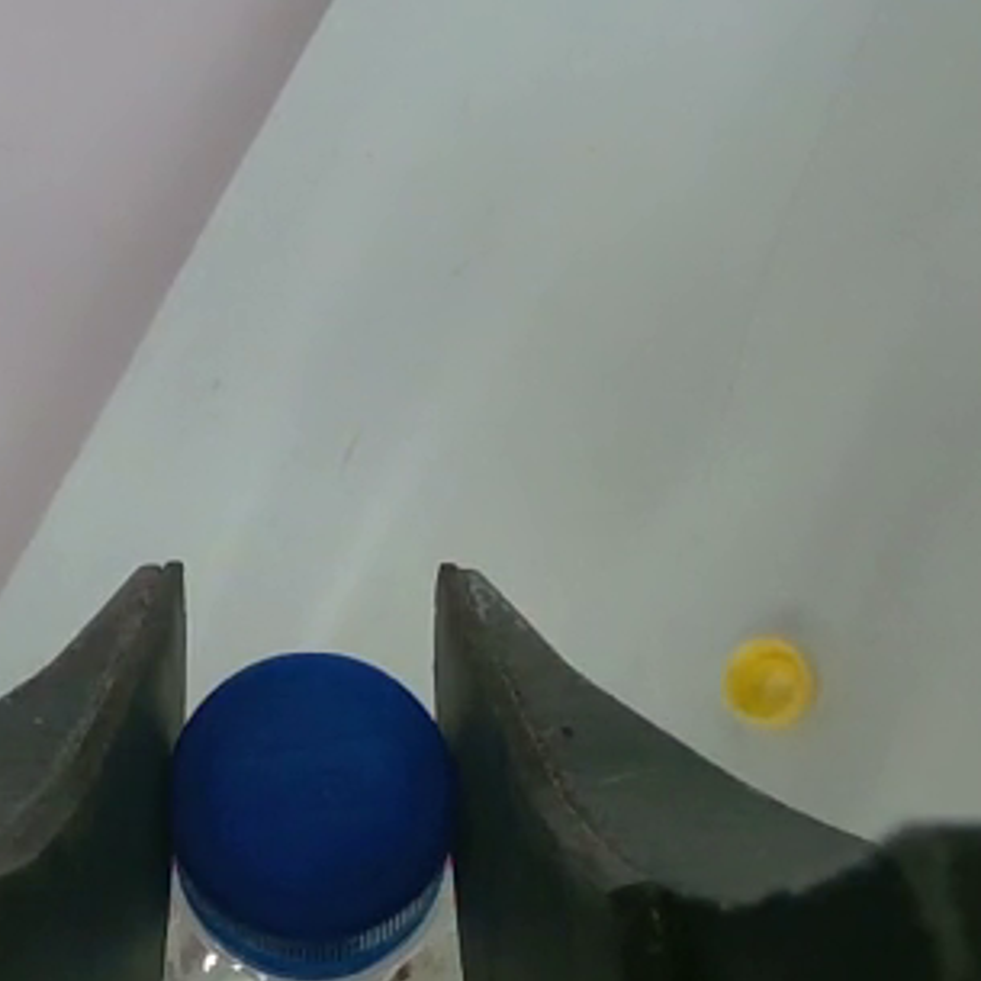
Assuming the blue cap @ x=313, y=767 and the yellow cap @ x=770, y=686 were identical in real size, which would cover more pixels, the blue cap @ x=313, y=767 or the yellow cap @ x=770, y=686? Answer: the blue cap
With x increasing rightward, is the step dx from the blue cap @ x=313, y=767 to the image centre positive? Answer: yes
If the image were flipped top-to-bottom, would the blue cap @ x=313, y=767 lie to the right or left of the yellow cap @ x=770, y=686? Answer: left
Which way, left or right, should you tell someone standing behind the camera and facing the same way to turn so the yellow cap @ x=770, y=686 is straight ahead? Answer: right
